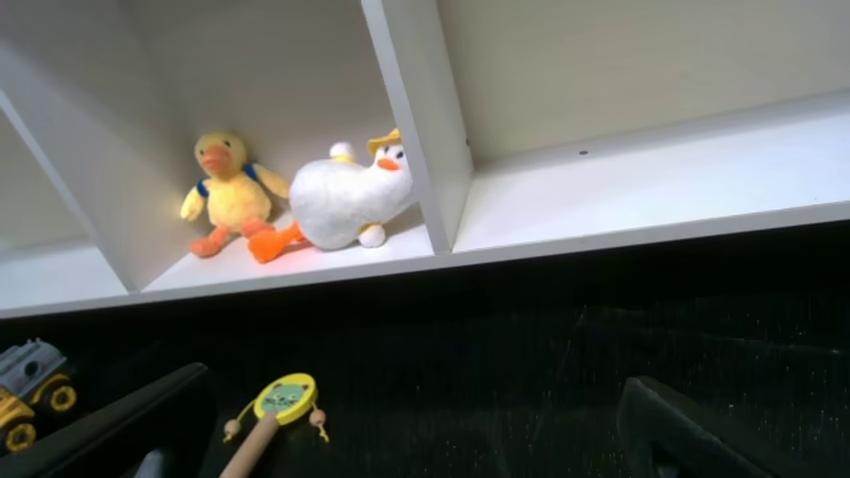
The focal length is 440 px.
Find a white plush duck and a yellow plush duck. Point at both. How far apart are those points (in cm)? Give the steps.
White plush duck: pixel (349, 197), depth ≈ 30.8 cm
Yellow plush duck: pixel (241, 203), depth ≈ 39.5 cm
Gap in the image plane ≈ 11.5 cm
Depth gap = 39.5 - 30.8 = 8.7 cm
Straight-line distance = sqrt(gap in the image plane^2 + depth gap^2) = sqrt(11.5^2 + 8.7^2) = 14.4 cm
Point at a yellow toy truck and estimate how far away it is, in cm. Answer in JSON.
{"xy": [36, 389], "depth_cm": 39.6}
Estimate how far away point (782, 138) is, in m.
0.289
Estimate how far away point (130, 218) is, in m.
0.367
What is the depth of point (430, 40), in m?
0.307
